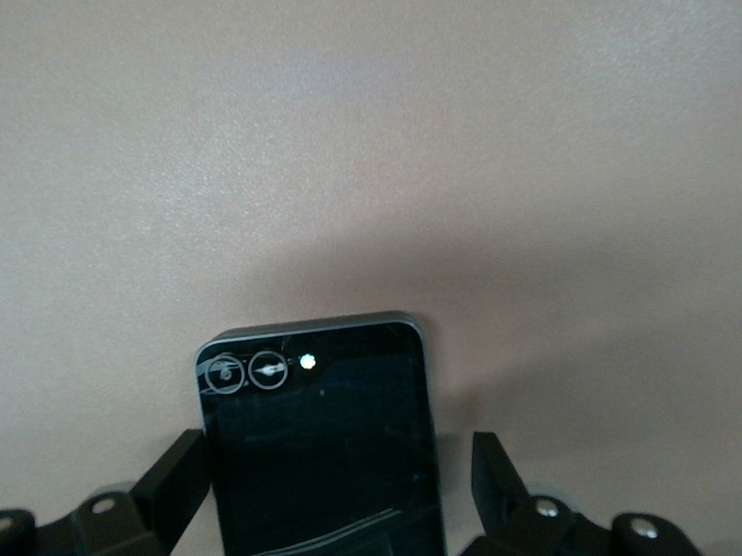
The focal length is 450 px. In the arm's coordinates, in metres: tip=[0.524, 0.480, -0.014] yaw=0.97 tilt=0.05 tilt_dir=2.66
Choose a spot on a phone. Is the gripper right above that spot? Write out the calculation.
Phone: at (320, 437)
Spot straight below the gripper: (344, 442)
Gap right in the image ≈ -0.005 m
Gap up in the image ≈ 0.012 m
Image right, in the arm's axes = (cos(yaw), sin(yaw)) = (cos(0.97), sin(0.97)) = (0.565, 0.825)
Image up, in the arm's axes = (-sin(yaw), cos(yaw)) = (-0.825, 0.565)
Move = gap right × image right + gap up × image up = -0.005 × (0.565, 0.825) + 0.012 × (-0.825, 0.565) = (-0.013, 0.003) m
Target = tip + move = (0.524, 0.480) + (-0.013, 0.003) = (0.511, 0.483) m
Distance to move = √((-0.013)² + 0.003²) = 0.013 m
Lined up (within 0.02 m)? 0.013 < 0.02, so yes
